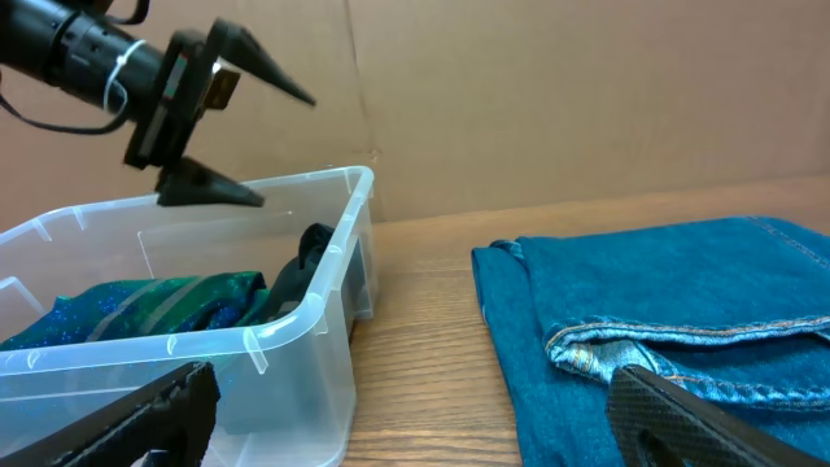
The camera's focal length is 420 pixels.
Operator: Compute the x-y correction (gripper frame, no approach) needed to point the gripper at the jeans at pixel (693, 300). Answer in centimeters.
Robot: right 21.0, down 10.5
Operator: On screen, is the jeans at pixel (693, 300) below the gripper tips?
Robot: no
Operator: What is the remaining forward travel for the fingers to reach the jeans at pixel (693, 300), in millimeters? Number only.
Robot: 193
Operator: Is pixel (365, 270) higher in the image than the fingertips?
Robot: yes
